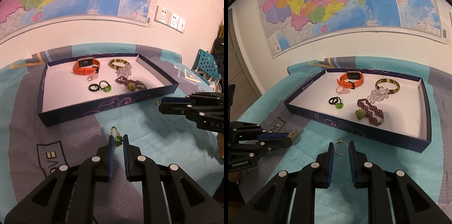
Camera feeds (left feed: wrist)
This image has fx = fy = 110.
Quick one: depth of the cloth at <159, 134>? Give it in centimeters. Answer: around 15.8 centimeters
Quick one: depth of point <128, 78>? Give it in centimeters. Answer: around 25.6 centimeters
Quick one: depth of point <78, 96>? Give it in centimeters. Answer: around 19.8 centimeters
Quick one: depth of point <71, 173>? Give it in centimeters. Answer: around 6.2 centimeters
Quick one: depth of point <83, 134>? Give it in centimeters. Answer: around 14.8 centimeters
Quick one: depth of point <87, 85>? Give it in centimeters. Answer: around 22.3 centimeters
